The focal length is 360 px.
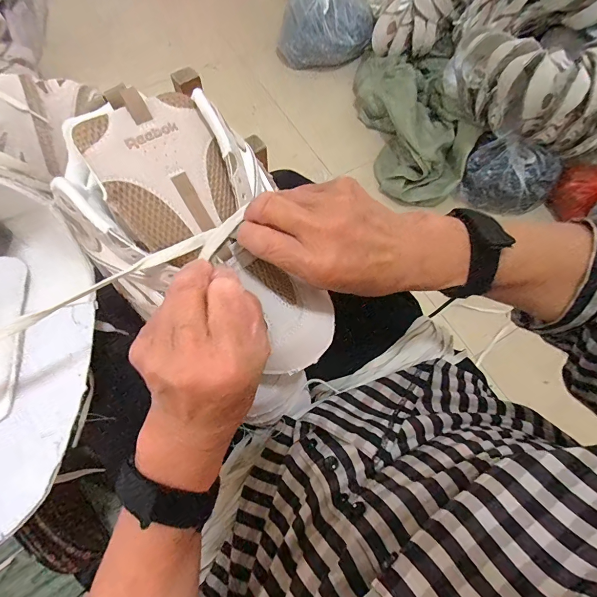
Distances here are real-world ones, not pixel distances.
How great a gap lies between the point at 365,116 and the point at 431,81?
0.20m

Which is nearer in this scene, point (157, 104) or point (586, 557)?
point (586, 557)

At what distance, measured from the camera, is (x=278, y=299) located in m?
0.24

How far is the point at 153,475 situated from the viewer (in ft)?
0.71

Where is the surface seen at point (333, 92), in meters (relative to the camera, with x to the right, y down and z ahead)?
(0.113, -0.664, 1.155)

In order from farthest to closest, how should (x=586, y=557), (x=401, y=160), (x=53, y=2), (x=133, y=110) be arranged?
(x=53, y=2) > (x=401, y=160) > (x=133, y=110) > (x=586, y=557)

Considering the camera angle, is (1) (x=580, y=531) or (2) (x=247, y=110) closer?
(1) (x=580, y=531)

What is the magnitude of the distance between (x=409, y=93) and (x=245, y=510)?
1.13 metres

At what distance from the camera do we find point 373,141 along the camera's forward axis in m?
1.08

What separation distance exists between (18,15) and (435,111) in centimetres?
147.1

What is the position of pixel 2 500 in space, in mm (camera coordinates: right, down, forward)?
(-209, 142, 252)

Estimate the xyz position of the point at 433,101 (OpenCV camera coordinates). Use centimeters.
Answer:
(40.0, -58.4, 106.4)

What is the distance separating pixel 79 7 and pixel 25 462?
173.8cm

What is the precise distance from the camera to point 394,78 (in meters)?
1.07

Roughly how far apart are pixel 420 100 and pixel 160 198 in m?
1.11

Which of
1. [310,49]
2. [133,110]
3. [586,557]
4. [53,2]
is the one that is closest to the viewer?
[586,557]

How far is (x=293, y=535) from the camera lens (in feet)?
0.84

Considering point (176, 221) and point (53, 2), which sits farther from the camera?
point (53, 2)

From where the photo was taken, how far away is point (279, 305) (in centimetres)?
24.4

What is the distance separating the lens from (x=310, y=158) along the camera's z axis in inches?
41.74

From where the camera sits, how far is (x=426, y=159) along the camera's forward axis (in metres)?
0.98

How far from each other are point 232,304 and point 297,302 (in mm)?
75

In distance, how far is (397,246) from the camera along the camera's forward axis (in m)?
0.24
